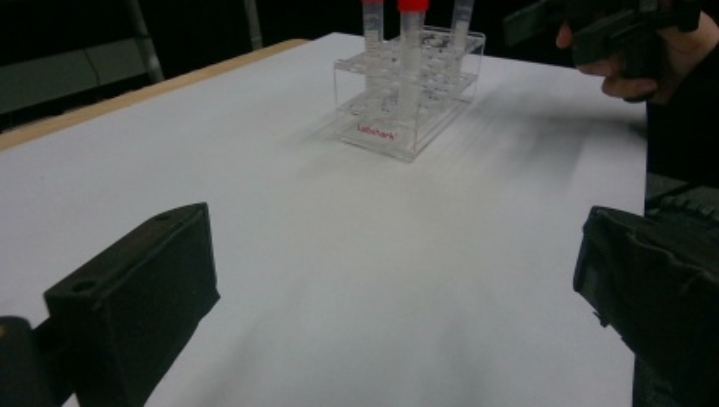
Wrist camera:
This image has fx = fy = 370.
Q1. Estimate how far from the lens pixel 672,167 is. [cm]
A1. 111.2 centimetres

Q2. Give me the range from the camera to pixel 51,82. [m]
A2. 1.400 metres

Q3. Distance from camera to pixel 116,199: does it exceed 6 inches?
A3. yes

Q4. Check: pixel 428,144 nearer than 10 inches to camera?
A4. no

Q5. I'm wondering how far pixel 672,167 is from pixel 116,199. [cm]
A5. 141.5 centimetres

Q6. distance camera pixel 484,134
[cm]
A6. 35.6 centimetres

